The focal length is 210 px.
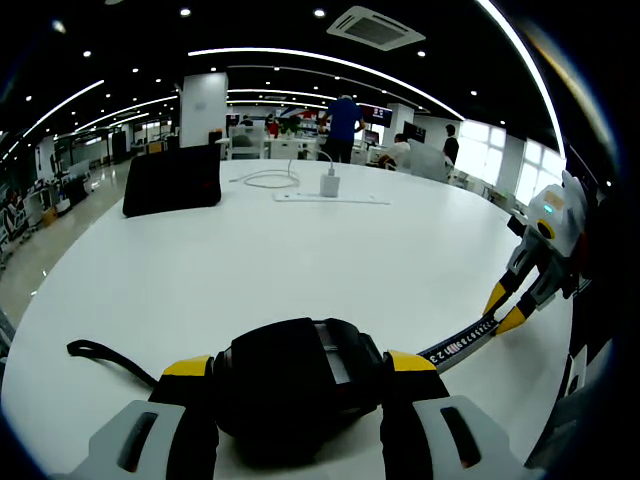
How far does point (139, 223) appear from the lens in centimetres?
31.0

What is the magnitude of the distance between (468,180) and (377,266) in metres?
5.55

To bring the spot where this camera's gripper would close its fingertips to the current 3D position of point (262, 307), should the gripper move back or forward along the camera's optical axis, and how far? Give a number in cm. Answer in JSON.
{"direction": "forward", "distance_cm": 8.0}

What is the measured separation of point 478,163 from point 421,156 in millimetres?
4534

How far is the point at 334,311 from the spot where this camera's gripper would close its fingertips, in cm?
8.8

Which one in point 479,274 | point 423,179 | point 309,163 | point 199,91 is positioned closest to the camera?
point 479,274

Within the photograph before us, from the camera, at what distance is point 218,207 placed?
386 mm

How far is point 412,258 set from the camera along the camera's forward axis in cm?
29.9

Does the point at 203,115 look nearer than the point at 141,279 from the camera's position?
No

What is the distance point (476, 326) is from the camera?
0.17 metres

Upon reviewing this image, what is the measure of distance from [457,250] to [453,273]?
0.10 metres

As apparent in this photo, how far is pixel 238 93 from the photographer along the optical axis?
15.111 ft

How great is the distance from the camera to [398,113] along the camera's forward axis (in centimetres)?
494.2

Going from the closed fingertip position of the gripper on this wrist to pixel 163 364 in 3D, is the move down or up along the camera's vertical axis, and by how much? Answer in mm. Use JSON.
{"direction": "down", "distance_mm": 31}

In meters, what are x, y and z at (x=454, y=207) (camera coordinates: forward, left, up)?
(0.652, -0.549, 0.175)

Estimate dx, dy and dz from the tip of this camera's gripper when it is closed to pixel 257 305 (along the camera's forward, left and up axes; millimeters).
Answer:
(81, 53, 9)

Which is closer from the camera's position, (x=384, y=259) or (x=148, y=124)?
(x=384, y=259)

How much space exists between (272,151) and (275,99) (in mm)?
3478

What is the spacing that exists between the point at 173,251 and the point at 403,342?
299mm

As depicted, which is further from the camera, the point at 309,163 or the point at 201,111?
the point at 201,111

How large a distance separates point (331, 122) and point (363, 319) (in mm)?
3162

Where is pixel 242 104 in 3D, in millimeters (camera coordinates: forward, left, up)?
(4894, 1938, 4374)

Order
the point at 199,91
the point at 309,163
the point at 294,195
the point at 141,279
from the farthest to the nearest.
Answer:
1. the point at 199,91
2. the point at 309,163
3. the point at 294,195
4. the point at 141,279

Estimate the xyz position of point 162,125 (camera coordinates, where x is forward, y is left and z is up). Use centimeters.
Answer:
(399.7, 400.0, 351.5)

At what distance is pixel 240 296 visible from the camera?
204 millimetres

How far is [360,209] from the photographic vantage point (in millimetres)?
448

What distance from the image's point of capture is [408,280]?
0.830 feet
